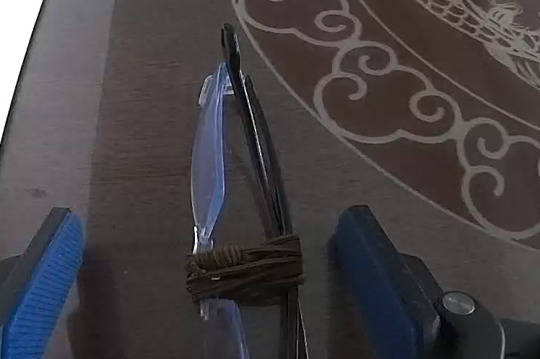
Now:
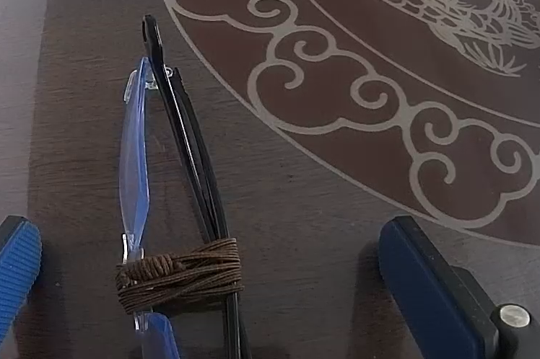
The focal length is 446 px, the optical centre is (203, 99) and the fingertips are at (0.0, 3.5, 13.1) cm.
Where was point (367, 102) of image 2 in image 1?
[425, 115]
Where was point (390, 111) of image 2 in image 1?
[445, 124]
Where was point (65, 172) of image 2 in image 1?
[138, 168]
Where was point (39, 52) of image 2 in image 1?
[107, 54]
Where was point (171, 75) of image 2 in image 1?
[244, 81]
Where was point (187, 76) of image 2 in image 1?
[257, 83]
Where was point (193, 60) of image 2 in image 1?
[263, 69]
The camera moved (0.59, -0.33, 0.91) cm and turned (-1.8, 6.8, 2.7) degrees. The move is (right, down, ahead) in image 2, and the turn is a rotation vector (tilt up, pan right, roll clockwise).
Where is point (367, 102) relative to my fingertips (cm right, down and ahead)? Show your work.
In image 1: (425, 115)
Lens distortion: large, but it mostly cancels out here
With the camera's turn undone = (425, 115) rotated by (1.8, -6.8, -2.7) degrees = (362, 92)
Shift in y = 92 - 102 = -10 px
Pixels from centre = 92 - 99 = -7 px
Depth = (focal length · move down - pixels from centre · move ahead) / shift = (446 · (-0.33) - (-7) · 0.91) / (-10) = (-147.18 - (-6.37)) / (-10) = -140.81 / (-10) = 14.1 cm
Right of the camera ≈ 5.5 cm
Down from the camera ≈ 0.1 cm
Offset = (right, down, depth) - fingertips = (5.5, 0.1, 14.1) - (0.0, 3.5, 13.1) = (5.5, -3.4, 1.0) cm
Would the fingertips close on that exact spot? no
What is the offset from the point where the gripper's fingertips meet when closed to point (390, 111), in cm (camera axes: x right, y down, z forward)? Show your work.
In image 1: (445, 124)
Lens distortion: too large to triangulate
Depth by eye ≈ 14.7 cm
Right of the camera ≈ 6.6 cm
Down from the camera ≈ 0.4 cm
Offset = (right, down, depth) - fingertips = (6.6, 0.4, 14.7) - (0.0, 3.5, 13.1) = (6.6, -3.1, 1.6) cm
Would the fingertips close on that exact spot? no
